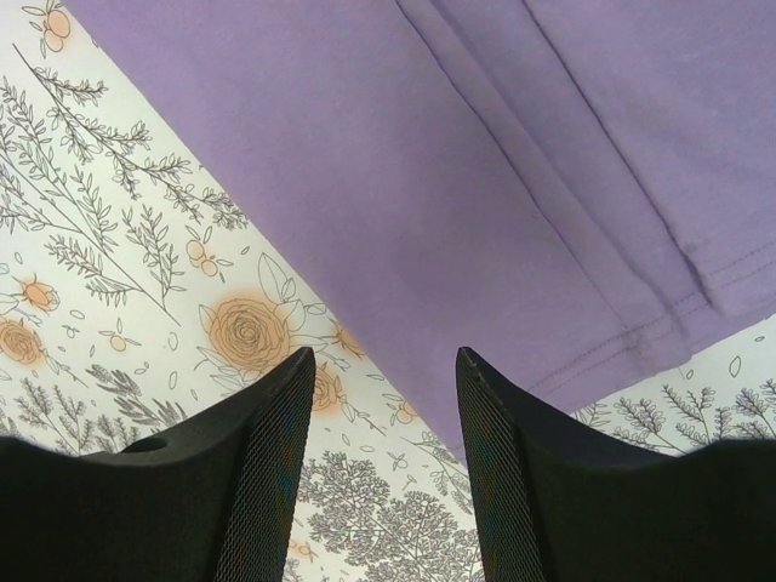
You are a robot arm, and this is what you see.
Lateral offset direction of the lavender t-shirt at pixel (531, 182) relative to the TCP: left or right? Right.
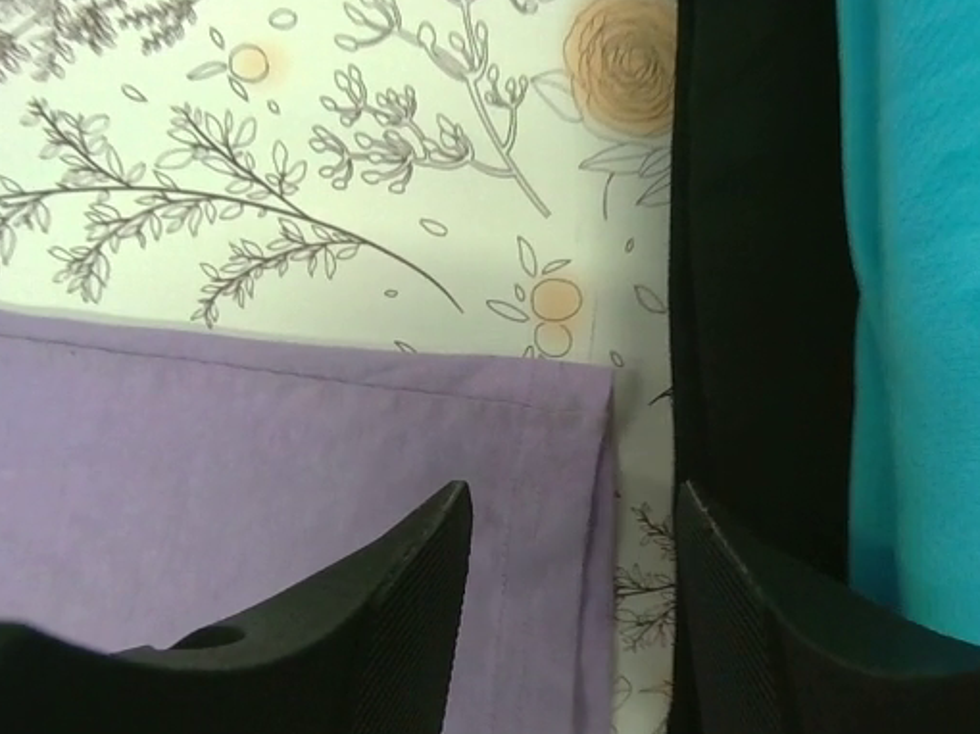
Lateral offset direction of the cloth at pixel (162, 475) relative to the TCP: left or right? Left.
